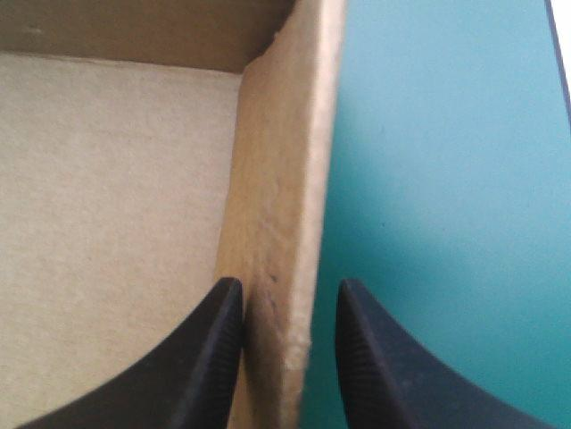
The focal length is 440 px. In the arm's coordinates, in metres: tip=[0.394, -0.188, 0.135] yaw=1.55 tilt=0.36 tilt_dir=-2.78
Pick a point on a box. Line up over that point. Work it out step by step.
Box: pixel (165, 127)
Going straight down, the gripper lands at: (289, 309)
Offset right in the picture ≈ -0.060 m
Offset up in the picture ≈ 0.056 m
Picture right, in the arm's axes = (cos(yaw), sin(yaw)) = (cos(1.55), sin(1.55)) = (0.021, 1.000)
Picture up, in the arm's axes = (-sin(yaw), cos(yaw)) = (-1.000, 0.021)
Move = offset right × picture right + offset up × picture up = -0.060 × (0.021, 1.000) + 0.056 × (-1.000, 0.021) = (-0.057, -0.059) m
Goal = tip + move = (0.394, -0.188) + (-0.057, -0.059) = (0.337, -0.247) m
Length of the move = √((-0.057)² + (-0.059)²) = 0.082 m
Lined up before the move (within 0.02 m)? 0.082 ≥ 0.02, so no
